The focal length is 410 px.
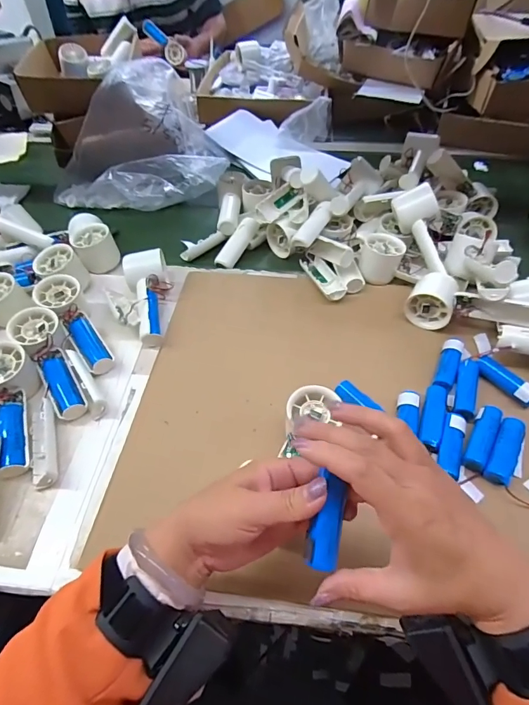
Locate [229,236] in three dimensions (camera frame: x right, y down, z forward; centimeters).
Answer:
(-5.6, -18.8, 66.0)

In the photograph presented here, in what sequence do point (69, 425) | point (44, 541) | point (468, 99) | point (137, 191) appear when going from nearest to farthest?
point (44, 541)
point (69, 425)
point (137, 191)
point (468, 99)

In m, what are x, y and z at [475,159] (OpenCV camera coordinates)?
(0.427, -0.390, 0.827)

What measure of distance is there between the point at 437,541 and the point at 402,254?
419 mm

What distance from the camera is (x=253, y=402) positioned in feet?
1.572

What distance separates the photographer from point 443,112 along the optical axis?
0.839 meters

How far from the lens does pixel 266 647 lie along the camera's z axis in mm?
924

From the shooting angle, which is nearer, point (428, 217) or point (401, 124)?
point (428, 217)

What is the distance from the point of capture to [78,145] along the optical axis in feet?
2.428

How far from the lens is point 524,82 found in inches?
30.08

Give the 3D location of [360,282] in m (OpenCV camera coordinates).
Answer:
(0.134, -0.097, 0.568)

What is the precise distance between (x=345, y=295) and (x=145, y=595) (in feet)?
1.410

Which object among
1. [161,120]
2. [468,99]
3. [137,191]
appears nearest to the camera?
[137,191]

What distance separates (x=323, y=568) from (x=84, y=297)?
0.481 metres

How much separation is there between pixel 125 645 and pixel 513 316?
505mm

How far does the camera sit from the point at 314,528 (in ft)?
0.890

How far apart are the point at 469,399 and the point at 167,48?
1.326 m

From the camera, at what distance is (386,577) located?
260mm

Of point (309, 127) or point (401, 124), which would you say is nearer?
point (309, 127)

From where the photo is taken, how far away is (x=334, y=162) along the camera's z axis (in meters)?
0.821

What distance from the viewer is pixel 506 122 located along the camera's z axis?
81.9cm

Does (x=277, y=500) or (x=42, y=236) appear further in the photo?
(x=42, y=236)

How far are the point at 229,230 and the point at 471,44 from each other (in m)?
0.688
